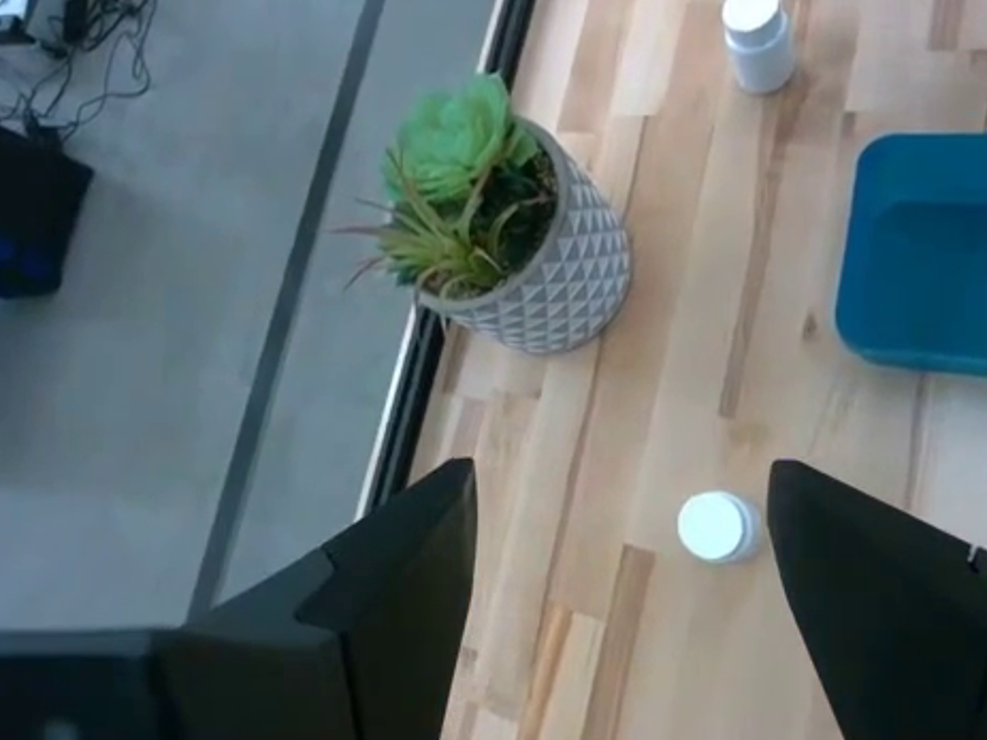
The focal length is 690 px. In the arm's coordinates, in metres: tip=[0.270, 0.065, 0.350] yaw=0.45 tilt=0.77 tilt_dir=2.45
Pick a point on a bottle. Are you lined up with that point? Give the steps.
Bottle: pixel (715, 527)
Where the gripper would land if it went straight down: (801, 578)
Offset right in the picture: about -0.038 m
Offset up in the picture: about 0.025 m
Picture right, in the arm's axes = (cos(yaw), sin(yaw)) = (cos(0.45), sin(0.45)) = (0.900, 0.435)
Picture up, in the arm's axes = (-sin(yaw), cos(yaw)) = (-0.435, 0.900)
Move = offset right * picture right + offset up * picture up = -0.038 * (0.900, 0.435) + 0.025 * (-0.435, 0.900) = (-0.045, 0.006) m
Target = tip + move = (0.270, 0.065) + (-0.045, 0.006) = (0.225, 0.071) m
Distance to move = sqrt((-0.045)^2 + 0.006^2) = 0.045 m
Lined up (within 0.02 m)? 0.045 >= 0.02, so no
